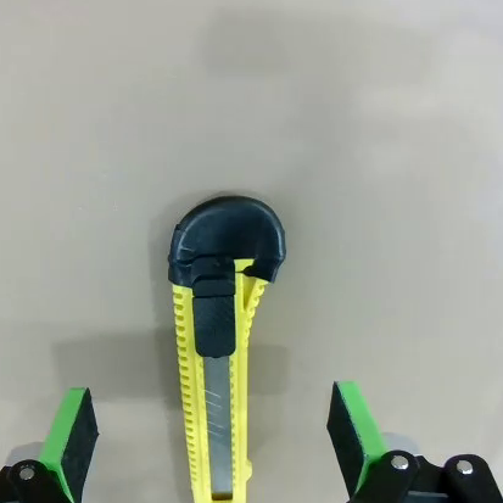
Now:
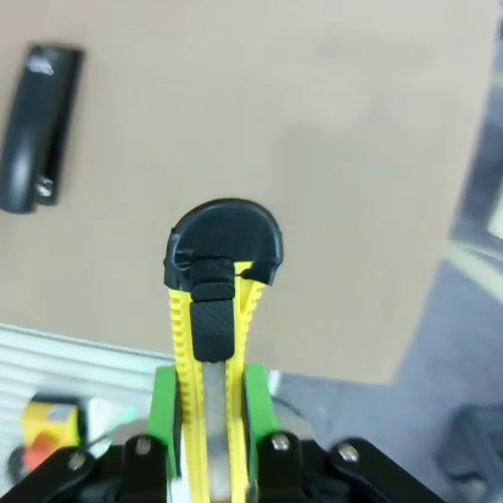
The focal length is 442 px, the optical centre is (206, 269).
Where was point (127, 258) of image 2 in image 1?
out of view
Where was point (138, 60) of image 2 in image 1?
out of view
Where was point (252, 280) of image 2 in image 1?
moved
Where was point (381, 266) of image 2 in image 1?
out of view
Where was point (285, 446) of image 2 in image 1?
on the gripper
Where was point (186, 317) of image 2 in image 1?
moved
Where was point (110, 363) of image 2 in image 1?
out of view
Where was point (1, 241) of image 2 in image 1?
out of view
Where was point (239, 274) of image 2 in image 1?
moved
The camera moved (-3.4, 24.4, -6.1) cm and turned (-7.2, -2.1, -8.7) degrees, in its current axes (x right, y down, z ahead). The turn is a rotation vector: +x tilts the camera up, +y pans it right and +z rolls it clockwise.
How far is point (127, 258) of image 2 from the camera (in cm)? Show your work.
In image 1: out of view, so can't triangulate
Depth by eye ≈ 34.0 cm
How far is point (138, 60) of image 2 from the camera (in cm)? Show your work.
In image 1: out of view, so can't triangulate
Depth by eye ≈ 27.4 cm
